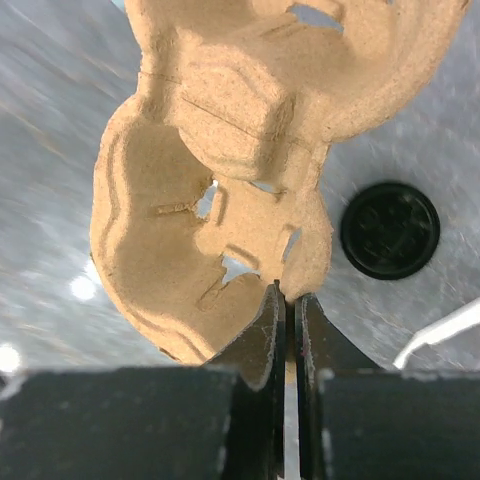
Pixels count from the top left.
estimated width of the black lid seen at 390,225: 0.088 metres
